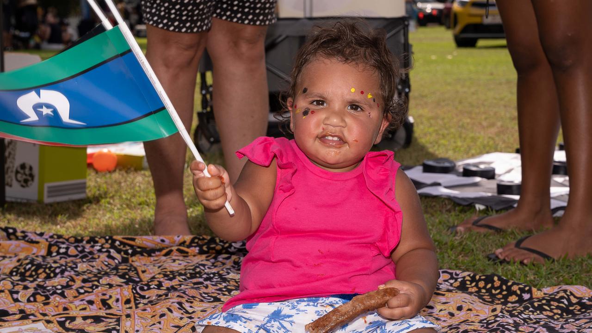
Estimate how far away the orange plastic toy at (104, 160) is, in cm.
457.8
